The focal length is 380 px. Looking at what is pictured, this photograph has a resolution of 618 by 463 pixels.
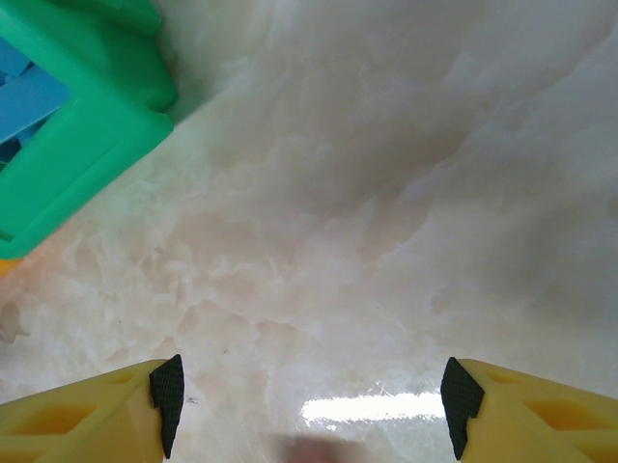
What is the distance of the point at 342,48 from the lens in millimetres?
125

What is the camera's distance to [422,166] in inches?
4.68

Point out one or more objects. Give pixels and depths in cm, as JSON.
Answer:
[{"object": "green bin", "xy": [98, 135], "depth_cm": 13.0}]

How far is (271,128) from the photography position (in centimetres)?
14.2

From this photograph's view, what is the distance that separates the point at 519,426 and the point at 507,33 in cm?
9.9

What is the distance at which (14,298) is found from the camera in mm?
250

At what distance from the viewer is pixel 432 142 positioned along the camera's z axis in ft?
0.38

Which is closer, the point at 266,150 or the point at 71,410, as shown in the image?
the point at 71,410

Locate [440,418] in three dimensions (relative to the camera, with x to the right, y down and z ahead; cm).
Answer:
(4.4, 6.2, 12.7)

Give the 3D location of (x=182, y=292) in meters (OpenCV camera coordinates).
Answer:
(-0.059, 0.027, 0.176)

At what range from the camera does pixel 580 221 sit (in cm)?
10.2

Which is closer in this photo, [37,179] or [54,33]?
[54,33]

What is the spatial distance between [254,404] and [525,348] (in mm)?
110

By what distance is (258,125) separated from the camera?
14.4 cm

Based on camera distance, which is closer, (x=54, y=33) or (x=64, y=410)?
(x=64, y=410)

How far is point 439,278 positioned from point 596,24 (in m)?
0.08

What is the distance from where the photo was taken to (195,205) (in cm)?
16.4

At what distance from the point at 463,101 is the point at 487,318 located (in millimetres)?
66
